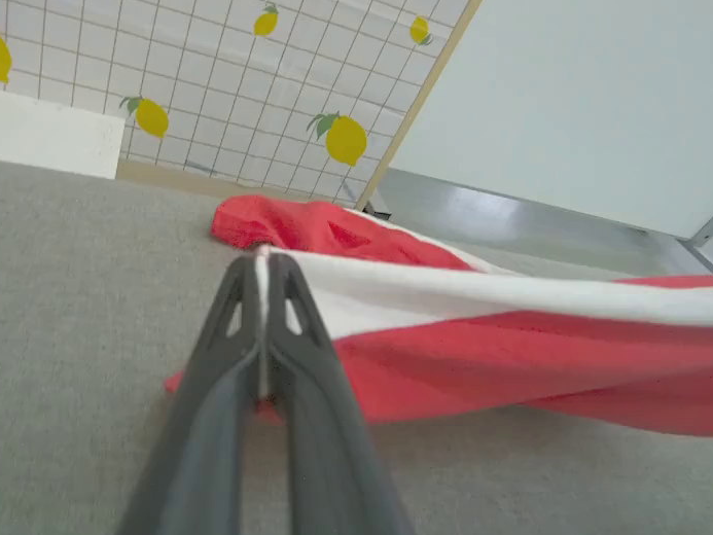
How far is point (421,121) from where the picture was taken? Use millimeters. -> 1107 mm.
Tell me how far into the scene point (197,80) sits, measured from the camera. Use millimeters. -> 721 mm.
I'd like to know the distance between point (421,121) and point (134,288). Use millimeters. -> 958 mm.
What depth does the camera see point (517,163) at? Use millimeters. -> 1270 mm.
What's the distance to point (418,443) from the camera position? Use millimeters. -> 251 mm.
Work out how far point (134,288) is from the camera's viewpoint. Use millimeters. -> 239 mm.
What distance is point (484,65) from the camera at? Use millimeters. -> 1056 mm.
